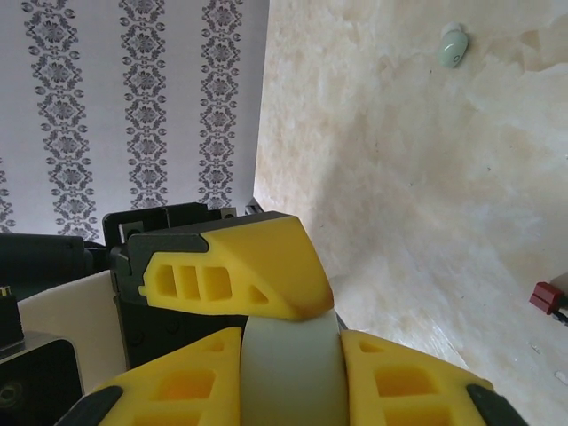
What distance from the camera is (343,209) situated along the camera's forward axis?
0.38 m

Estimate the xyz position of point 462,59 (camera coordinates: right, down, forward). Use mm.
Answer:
(115, -100, 224)

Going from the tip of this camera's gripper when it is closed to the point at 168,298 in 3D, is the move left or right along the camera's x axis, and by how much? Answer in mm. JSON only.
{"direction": "left", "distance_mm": 40}

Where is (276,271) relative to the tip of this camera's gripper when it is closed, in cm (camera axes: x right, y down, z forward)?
(-0.4, -2.0, 0.2)

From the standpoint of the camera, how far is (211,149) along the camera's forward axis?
27.70 inches

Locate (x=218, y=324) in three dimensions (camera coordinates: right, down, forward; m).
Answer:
(-0.030, 0.050, 0.154)

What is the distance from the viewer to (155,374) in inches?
2.72

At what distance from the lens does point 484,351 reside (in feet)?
0.72

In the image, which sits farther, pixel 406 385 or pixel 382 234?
pixel 382 234

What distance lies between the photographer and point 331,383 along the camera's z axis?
0.238 feet

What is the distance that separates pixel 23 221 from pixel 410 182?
0.70 m

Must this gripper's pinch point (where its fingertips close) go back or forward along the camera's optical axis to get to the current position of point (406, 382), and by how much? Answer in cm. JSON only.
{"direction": "back", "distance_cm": 2.2}

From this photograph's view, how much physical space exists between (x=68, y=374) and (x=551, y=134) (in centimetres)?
24.0

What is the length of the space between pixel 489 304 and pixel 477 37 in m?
0.17

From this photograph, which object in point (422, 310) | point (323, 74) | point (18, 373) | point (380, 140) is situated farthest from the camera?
point (323, 74)

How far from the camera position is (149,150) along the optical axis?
2.185 ft

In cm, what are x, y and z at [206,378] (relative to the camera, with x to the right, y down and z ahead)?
(-1.6, 3.3, 6.8)

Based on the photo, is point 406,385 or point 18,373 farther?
point 18,373

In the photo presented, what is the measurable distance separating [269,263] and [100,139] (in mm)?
646

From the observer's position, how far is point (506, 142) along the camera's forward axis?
198 millimetres

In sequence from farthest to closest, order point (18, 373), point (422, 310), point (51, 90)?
point (51, 90) > point (422, 310) > point (18, 373)

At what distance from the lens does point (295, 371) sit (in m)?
0.07

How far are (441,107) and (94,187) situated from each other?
634mm

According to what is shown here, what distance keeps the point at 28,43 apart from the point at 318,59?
0.47m

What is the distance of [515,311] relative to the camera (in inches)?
7.80

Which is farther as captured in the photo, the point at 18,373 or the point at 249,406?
the point at 18,373

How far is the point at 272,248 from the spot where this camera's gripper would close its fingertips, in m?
0.03
